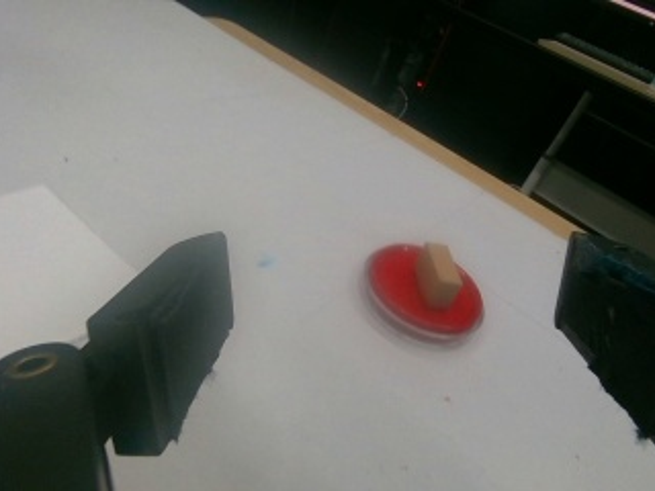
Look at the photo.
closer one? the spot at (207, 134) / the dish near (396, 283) The dish near (396, 283) is closest.
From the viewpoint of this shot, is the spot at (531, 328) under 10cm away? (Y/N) N
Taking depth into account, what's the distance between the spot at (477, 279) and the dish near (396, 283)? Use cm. Estimated: 9.0cm.
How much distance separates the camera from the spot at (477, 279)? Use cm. I'd estimate 32.4cm.
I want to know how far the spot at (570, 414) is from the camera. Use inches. Depth: 9.6in.
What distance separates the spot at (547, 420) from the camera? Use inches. It's roughly 9.3in from the lens.
